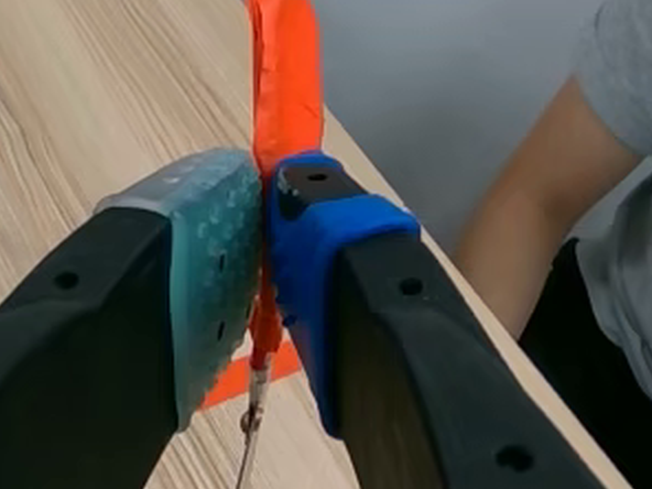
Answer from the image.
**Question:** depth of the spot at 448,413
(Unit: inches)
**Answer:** approx. 2.9 inches

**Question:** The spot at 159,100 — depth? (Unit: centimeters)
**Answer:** approx. 59.4 centimeters

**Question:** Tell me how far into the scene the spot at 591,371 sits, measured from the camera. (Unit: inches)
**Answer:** approx. 30.6 inches

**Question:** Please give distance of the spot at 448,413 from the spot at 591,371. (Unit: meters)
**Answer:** approx. 0.747 meters

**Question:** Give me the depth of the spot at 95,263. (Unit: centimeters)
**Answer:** approx. 9.3 centimeters

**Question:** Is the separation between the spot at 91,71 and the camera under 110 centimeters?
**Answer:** yep

